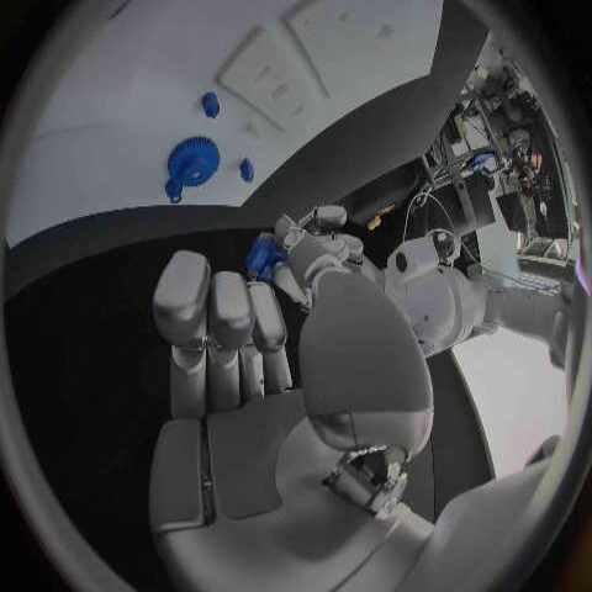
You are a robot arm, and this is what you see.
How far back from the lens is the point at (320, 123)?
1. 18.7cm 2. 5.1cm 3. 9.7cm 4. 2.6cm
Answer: 1
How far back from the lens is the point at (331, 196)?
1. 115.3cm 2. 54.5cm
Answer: 2
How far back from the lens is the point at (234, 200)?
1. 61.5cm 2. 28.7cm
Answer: 2
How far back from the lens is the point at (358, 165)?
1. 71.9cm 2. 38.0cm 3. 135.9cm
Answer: 2
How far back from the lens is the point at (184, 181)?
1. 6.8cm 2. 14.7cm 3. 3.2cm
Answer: 2
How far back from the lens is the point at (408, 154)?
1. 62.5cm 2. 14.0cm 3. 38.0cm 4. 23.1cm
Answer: 3
